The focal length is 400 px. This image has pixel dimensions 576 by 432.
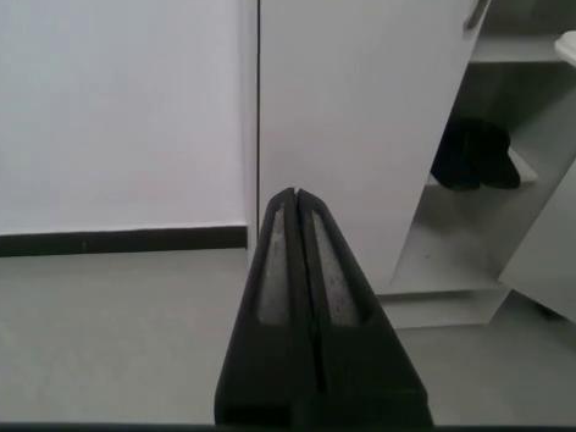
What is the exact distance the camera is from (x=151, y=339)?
86.3cm

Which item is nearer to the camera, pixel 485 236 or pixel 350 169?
pixel 350 169

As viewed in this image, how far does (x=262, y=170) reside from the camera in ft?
1.785

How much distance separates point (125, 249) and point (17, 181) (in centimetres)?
29.2

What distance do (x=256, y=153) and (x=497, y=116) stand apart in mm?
604

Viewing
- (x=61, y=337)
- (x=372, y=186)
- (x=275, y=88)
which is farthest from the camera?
(x=61, y=337)

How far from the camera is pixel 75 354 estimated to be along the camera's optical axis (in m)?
0.827

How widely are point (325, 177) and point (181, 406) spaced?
0.541m

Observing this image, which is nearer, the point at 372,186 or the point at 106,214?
the point at 372,186

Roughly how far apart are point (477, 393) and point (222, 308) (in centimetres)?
57.4

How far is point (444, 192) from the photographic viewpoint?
1.034m

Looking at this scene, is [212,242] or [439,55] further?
[212,242]

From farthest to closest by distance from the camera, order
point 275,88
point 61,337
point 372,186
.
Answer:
point 61,337 > point 372,186 > point 275,88

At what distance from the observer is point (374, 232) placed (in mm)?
677

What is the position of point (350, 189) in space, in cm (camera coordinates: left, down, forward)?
(-9.3, -3.9, 60.2)

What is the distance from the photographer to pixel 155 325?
890 millimetres

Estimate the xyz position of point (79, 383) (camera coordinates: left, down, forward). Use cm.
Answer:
(42.5, 34.3, 78.4)

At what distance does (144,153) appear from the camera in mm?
849

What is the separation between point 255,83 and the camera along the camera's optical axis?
1.503 feet

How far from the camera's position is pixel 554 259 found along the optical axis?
0.748 meters

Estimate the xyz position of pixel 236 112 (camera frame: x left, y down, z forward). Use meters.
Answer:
(0.102, -0.202, 0.780)

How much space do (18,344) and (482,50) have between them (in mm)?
1034

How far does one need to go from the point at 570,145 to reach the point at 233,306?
0.721 m
